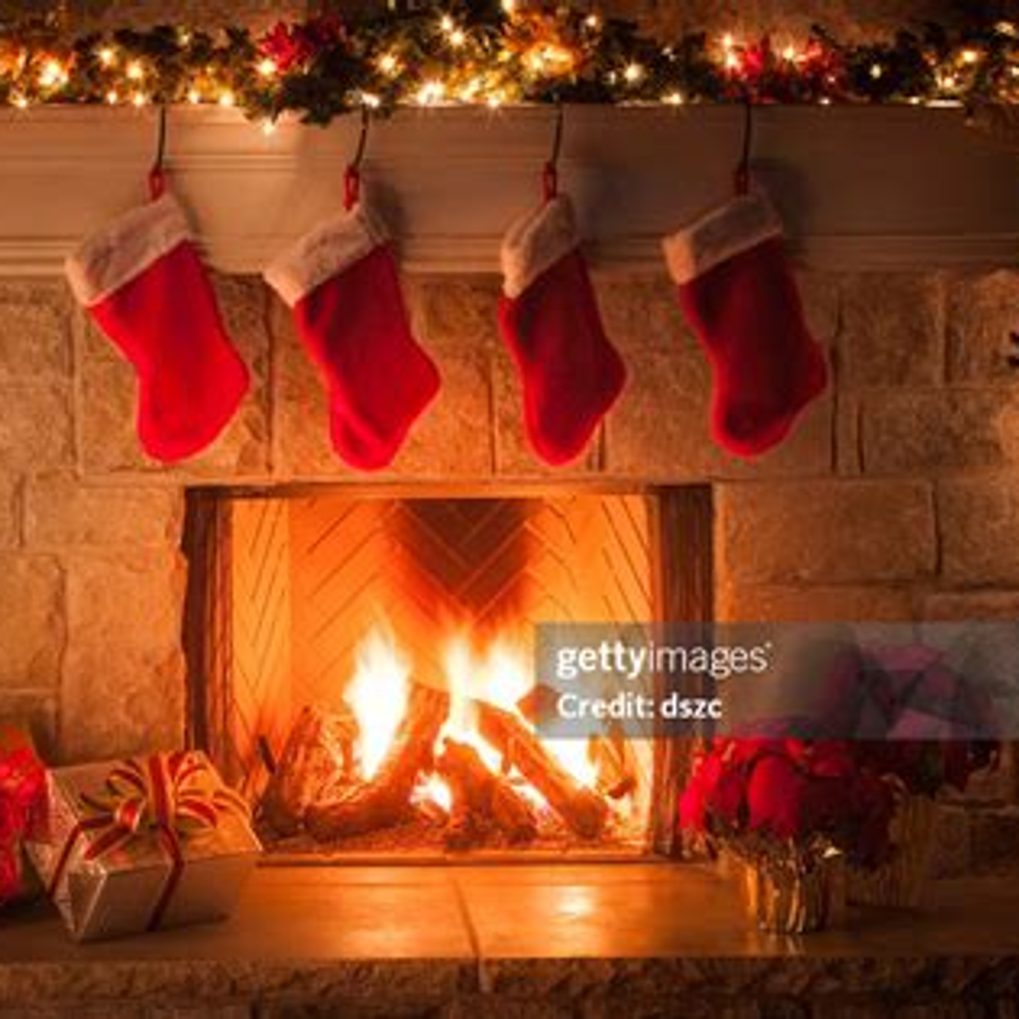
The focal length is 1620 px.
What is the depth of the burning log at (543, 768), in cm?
316.6
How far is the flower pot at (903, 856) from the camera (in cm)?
271.5
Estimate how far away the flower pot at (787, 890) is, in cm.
259.2
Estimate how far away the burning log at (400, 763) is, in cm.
318.4
